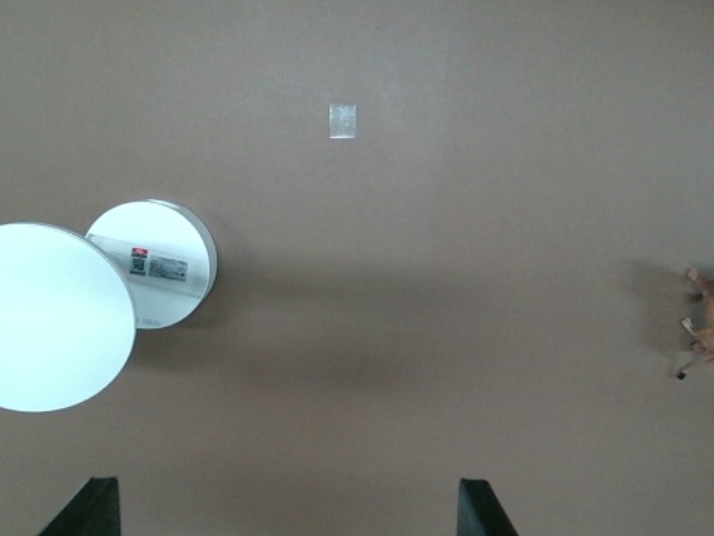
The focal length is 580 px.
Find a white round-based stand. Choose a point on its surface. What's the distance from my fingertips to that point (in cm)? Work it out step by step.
Where the fingertips would meet: at (290, 492), depth ≈ 16.4 cm
White round-based stand: at (159, 242), depth ≈ 51.8 cm
Ahead = object depth − fingertip depth = 51.8 − 16.4 = 35.4 cm
Right of the fingertips ≈ -14.0 cm
Down from the fingertips ≈ -9.1 cm
Distance = √(ahead² + right² + down²) = √(35.4² + (-14.0)² + (-9.1)²) = 39.1 cm
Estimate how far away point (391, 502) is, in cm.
60.0
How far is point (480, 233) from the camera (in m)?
0.548
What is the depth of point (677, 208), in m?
0.544
